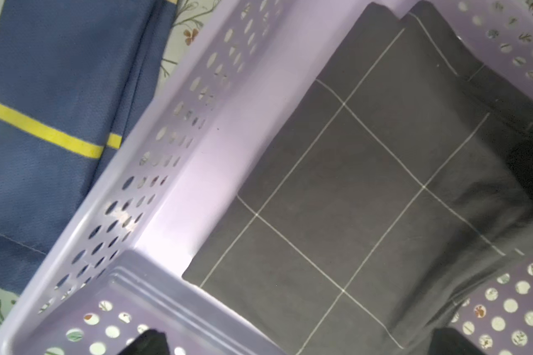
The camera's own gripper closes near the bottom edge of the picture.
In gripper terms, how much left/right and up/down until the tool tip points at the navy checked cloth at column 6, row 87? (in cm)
To face the navy checked cloth at column 6, row 87 head-on, the hand should translate 19.5 centimetres to the left and 5.9 centimetres up.
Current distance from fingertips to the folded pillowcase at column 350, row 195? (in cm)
Straight-line range from the fingertips to the folded pillowcase at column 350, row 195: 14.0 centimetres.
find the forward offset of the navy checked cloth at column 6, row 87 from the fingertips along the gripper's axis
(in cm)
Moving straight along its axis, the tool tip reaches the level of the navy checked cloth at column 6, row 87 after 13.2 centimetres.
